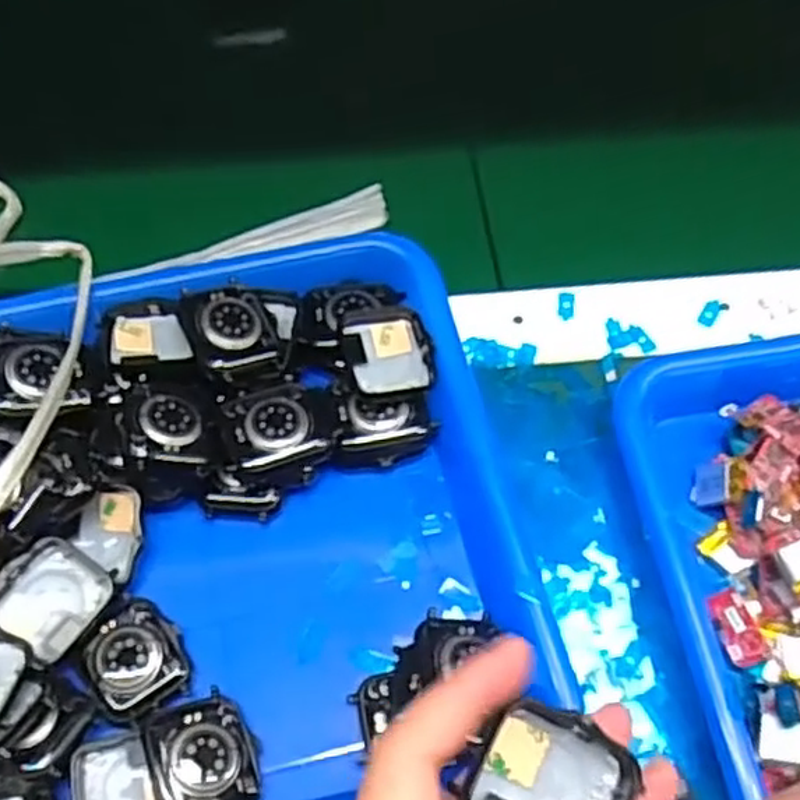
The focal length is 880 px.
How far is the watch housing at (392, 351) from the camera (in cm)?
37.3
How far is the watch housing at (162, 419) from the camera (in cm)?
35.5
